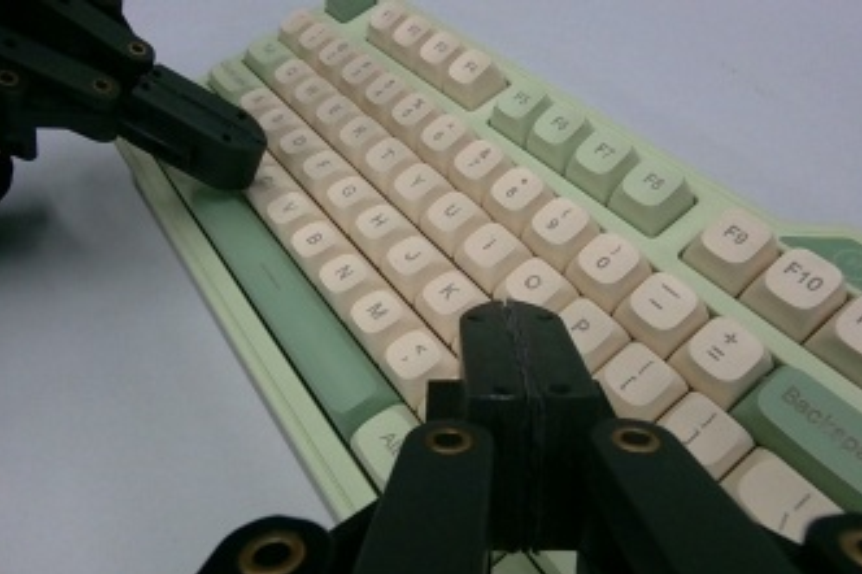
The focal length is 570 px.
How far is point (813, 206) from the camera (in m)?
0.188
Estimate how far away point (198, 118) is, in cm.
16.8
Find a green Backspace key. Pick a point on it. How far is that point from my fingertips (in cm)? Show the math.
Where the fingertips would meet: pixel (500, 354), depth ≈ 11.2 cm
Green Backspace key: pixel (845, 442), depth ≈ 11.8 cm
Ahead = object depth − fingertip depth = 11.8 − 11.2 = 0.6 cm
Right of the fingertips ≈ 7.3 cm
Down from the fingertips ≈ 1.9 cm
Straight-line distance = √(ahead² + right² + down²) = √(0.6² + 7.3² + 1.9²) = 7.6 cm
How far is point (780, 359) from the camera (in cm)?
13.7
